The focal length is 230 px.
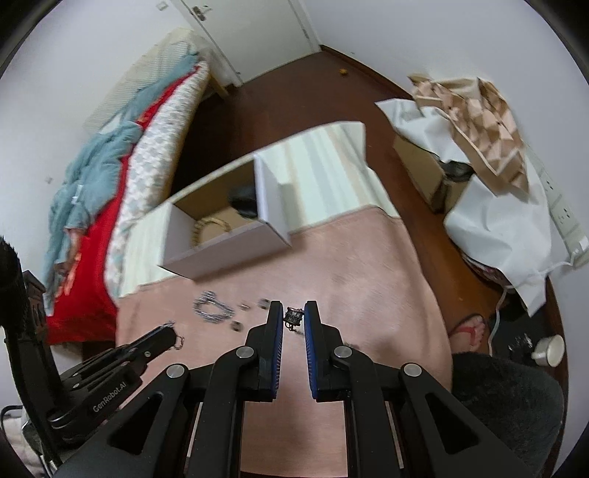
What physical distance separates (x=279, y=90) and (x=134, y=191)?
141.0 centimetres

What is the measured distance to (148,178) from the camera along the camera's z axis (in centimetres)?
61.3

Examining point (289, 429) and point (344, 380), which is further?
point (289, 429)

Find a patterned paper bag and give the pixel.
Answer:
(475, 121)

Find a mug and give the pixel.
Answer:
(549,349)

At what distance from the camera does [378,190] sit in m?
0.327

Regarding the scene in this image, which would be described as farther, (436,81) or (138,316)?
(436,81)

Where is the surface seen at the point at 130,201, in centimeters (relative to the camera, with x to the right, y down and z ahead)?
(-50.4, -15.3, 56.6)

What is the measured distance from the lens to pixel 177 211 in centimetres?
35.6

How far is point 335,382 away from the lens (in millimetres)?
65

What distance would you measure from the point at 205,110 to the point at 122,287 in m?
2.107

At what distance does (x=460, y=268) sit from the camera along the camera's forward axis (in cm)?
56.8

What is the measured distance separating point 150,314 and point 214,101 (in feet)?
7.545

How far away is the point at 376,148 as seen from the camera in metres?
0.876

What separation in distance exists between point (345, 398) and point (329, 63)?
2131 mm

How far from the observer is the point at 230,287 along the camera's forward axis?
0.314m

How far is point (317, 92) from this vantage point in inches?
48.74

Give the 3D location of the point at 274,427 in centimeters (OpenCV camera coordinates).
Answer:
(-2.1, 21.4, 21.2)

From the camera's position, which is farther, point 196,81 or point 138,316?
point 196,81
